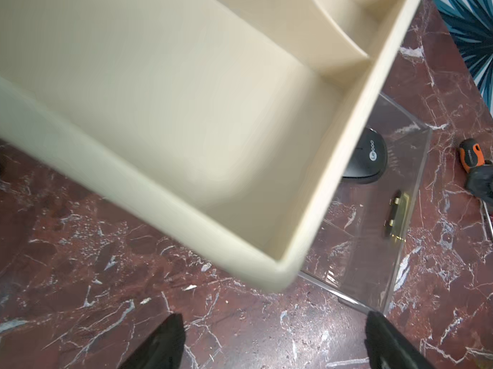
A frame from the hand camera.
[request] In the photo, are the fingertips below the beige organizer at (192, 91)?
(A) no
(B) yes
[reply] B
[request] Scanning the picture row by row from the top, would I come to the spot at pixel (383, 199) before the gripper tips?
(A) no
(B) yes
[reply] B
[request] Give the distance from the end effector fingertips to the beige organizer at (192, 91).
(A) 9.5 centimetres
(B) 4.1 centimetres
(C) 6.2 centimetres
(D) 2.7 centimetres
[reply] A
